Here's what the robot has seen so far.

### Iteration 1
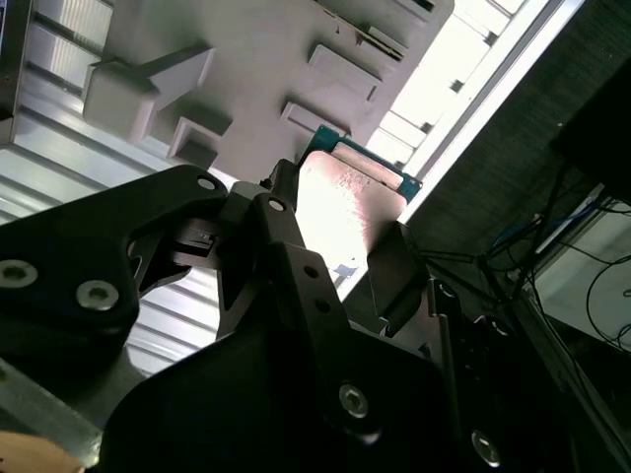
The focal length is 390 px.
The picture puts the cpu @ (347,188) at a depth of 14.6 cm.
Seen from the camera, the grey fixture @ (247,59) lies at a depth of 29.9 cm.
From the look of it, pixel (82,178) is 36.4 cm from the camera.

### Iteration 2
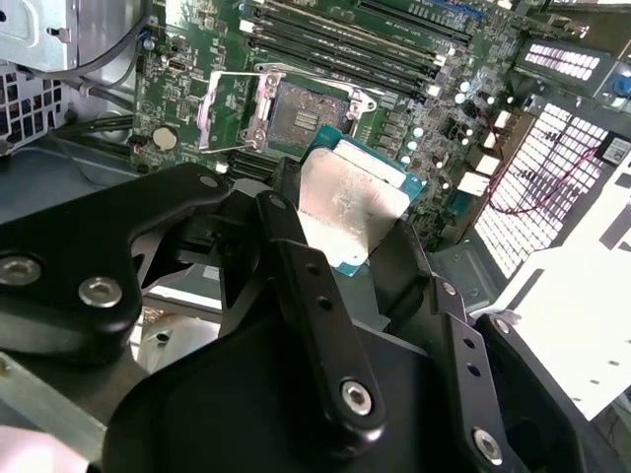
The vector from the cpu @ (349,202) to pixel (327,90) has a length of 19.6 cm.

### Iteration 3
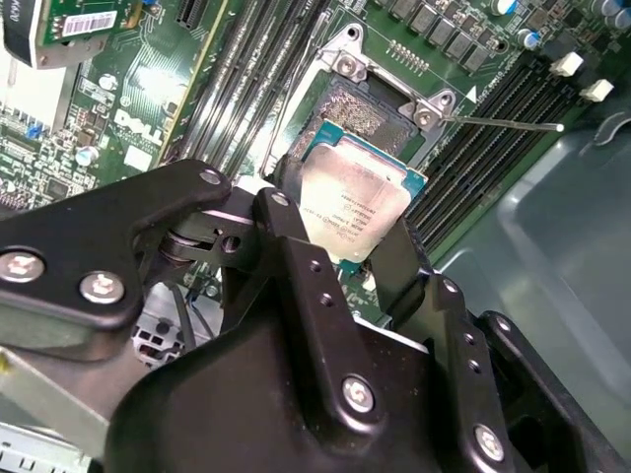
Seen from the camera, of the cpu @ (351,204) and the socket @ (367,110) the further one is the socket.

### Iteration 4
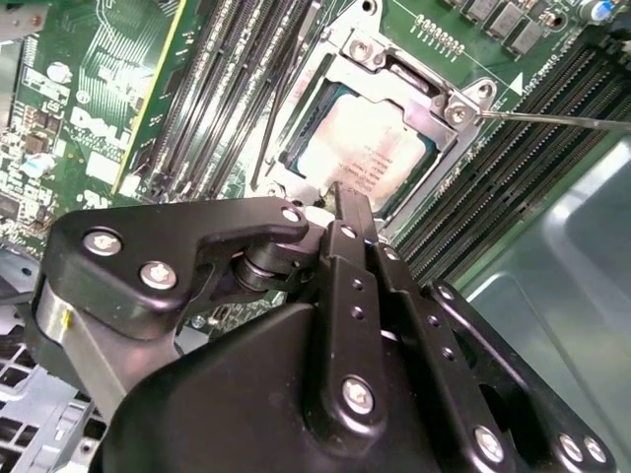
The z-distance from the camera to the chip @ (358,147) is 16.1 cm.
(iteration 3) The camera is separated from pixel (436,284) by 12.3 cm.

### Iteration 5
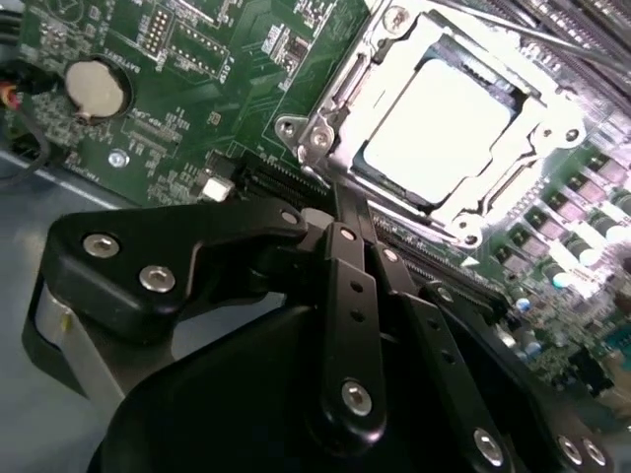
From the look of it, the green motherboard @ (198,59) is 13.9 cm from the camera.
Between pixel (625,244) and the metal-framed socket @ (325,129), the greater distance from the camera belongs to pixel (625,244).
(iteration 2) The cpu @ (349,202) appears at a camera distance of 15.1 cm.
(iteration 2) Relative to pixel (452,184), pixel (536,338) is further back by 13.2 cm.
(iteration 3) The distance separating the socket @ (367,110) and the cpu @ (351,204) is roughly 6.9 cm.
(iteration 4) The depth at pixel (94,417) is 22.5 cm.
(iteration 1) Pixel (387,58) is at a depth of 27.6 cm.
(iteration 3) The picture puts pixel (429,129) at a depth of 19.8 cm.
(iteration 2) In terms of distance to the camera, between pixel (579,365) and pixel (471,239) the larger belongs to pixel (579,365).
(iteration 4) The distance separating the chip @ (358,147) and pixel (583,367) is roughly 11.6 cm.
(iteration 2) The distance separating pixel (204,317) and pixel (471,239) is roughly 22.8 cm.
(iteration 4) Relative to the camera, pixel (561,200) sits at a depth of 17.8 cm.
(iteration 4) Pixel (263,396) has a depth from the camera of 6.5 cm.
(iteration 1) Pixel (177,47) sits 29.6 cm from the camera.
